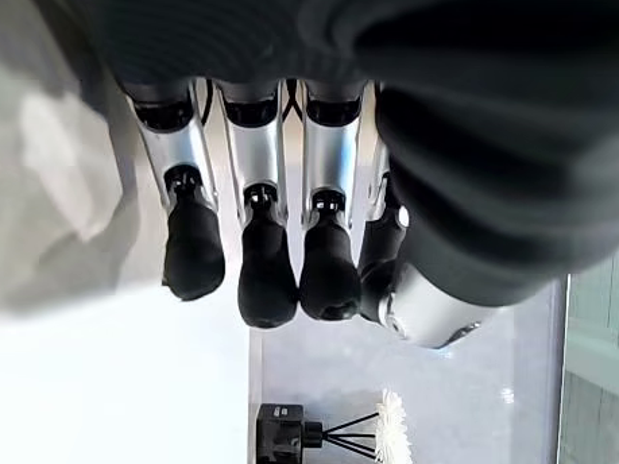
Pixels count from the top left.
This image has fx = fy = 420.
Say whether the surface at (74, 211) sits closer to the lens than the surface at (505, 224) does.
[1] No
[2] Yes
1
From this vantage point, how far off is the surface at (78, 416)?
[1] 12cm
[2] 17cm
1
How far does the surface at (409, 171) lie from the point of view of this shot?
[1] 4cm
[2] 7cm
[3] 12cm
2
does the surface at (41, 254) sit closer to the lens than the surface at (242, 198) does
[1] No
[2] Yes
2
The surface at (46, 243) is how far from the camera?
[1] 20cm
[2] 3cm
[3] 5cm
[4] 10cm
4
Give an estimate of the distance between the surface at (74, 211) and the surface at (505, 224).
[1] 10cm
[2] 20cm
1
Tell me the distance between the surface at (242, 198) and the surface at (41, 254).
[1] 6cm
[2] 12cm
[3] 3cm
1
